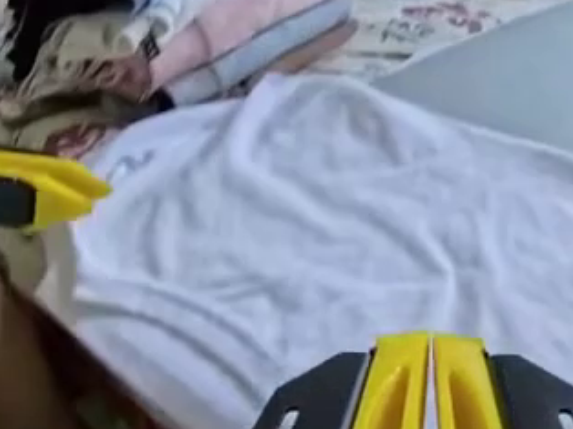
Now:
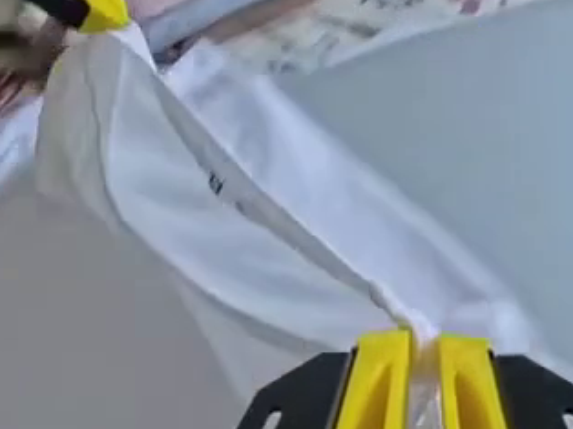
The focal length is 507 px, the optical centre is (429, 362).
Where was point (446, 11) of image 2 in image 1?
[457, 33]
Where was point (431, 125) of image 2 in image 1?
[494, 96]
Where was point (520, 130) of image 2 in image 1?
[567, 91]
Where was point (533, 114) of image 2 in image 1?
[570, 81]
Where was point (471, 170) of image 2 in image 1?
[544, 118]
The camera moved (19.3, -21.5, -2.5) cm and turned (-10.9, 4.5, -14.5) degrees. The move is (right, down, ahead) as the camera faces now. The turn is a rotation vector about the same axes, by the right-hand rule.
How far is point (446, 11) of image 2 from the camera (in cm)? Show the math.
Same point in image 1: (457, 33)
Lens distortion: too large to triangulate
Depth ≈ 104.5 cm
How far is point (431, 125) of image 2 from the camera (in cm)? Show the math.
Same point in image 1: (494, 96)
Lens distortion: too large to triangulate
Depth ≈ 80.1 cm
